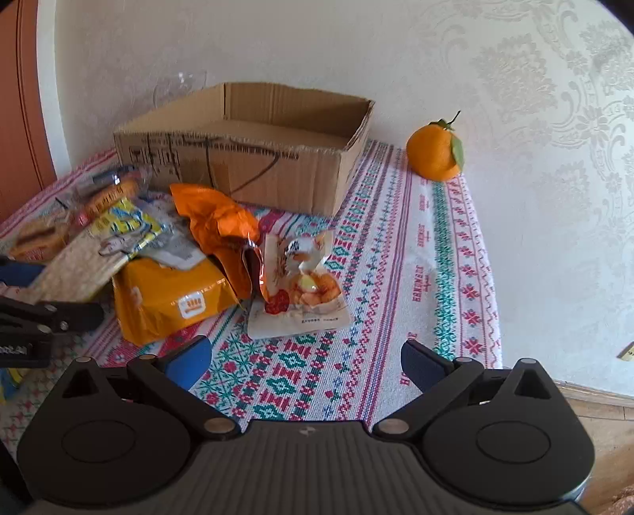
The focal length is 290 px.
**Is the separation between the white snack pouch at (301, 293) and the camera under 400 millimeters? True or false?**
true

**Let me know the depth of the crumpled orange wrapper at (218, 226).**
191 millimeters

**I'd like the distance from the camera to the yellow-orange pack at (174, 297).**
156 millimeters

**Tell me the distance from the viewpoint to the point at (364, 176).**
354 millimeters

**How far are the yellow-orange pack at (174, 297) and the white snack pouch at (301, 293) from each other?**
78 millimeters

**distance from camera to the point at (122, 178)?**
226 millimeters

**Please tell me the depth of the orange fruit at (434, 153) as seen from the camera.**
344 millimeters

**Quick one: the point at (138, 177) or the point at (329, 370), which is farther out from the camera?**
the point at (138, 177)

